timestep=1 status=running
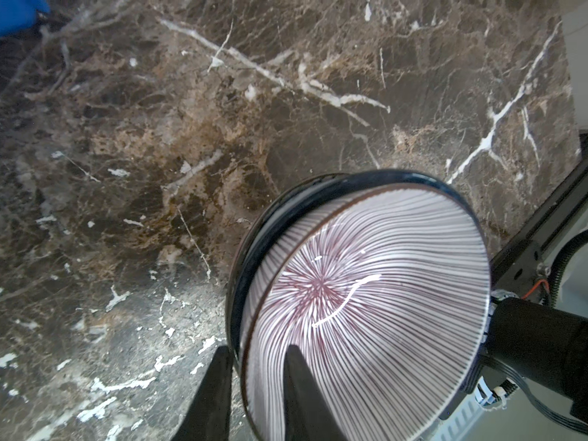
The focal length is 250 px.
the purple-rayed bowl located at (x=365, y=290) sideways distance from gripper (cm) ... right by 6.3
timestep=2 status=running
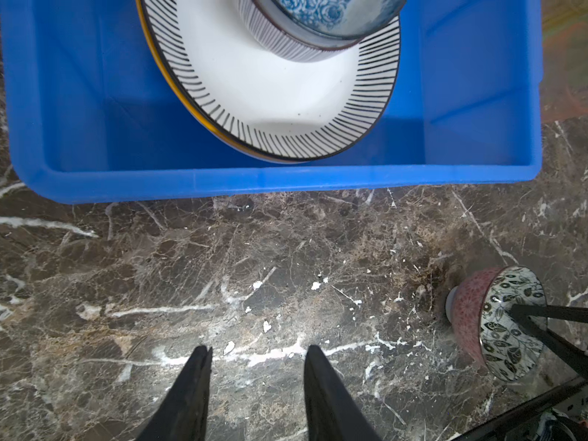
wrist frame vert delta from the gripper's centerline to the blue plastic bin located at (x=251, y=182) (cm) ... up by 4.6
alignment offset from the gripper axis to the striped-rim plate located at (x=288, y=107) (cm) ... right by 2.9, up by 7.4
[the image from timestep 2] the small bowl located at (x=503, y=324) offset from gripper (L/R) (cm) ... right by 28.9
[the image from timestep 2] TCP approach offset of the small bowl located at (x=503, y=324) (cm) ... 14.1
